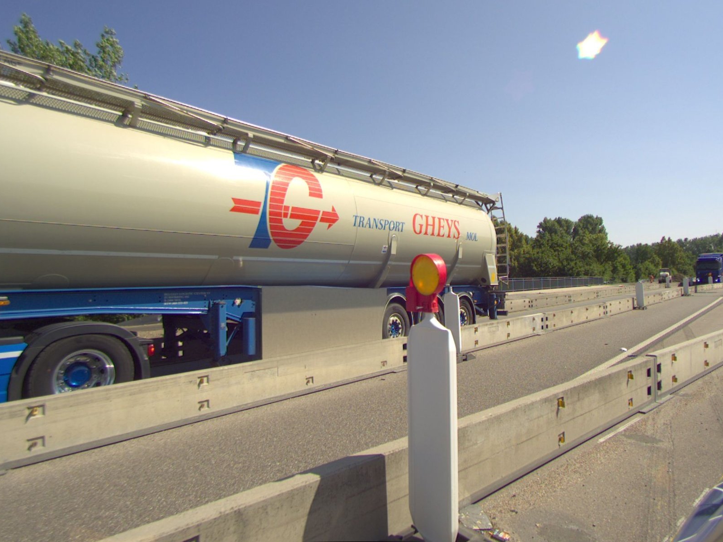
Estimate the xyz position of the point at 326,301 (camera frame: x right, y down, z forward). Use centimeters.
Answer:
(-60, 50, 754)

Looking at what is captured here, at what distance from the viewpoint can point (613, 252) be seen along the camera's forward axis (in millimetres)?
74863

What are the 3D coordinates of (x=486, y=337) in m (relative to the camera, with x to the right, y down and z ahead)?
(2.64, 1.34, 9.46)

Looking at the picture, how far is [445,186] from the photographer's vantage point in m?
11.1

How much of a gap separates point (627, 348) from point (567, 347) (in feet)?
3.49

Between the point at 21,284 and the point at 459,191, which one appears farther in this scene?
the point at 459,191

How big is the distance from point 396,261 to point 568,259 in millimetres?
59636

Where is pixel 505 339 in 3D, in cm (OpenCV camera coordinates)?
(326, 149, 1013)

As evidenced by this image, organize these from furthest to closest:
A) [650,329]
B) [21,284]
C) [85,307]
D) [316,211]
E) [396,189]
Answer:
[650,329]
[396,189]
[316,211]
[85,307]
[21,284]

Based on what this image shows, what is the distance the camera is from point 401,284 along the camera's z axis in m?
10.3

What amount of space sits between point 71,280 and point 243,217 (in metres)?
2.22

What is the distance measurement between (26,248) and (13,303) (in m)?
0.69

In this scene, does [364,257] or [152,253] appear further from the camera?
[364,257]

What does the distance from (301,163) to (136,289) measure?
10.9 ft

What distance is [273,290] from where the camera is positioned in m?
7.44

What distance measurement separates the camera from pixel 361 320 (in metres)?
8.15

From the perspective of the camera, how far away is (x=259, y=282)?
24.2 ft

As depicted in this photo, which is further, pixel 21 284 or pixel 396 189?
pixel 396 189

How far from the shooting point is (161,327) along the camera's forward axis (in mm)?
6311

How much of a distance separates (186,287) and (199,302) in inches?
10.4

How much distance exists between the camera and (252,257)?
682cm

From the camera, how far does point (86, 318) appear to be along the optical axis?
6.59 m

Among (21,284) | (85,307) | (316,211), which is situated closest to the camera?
(21,284)
